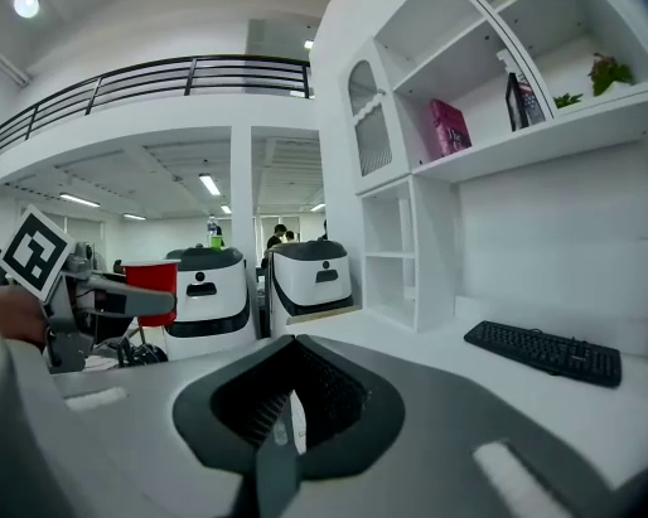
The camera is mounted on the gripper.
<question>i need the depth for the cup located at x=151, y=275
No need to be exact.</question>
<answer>16 cm</answer>
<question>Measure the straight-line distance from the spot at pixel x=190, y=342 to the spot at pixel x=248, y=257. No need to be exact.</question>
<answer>96 cm</answer>
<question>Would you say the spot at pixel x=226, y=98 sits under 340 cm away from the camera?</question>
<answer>Yep</answer>
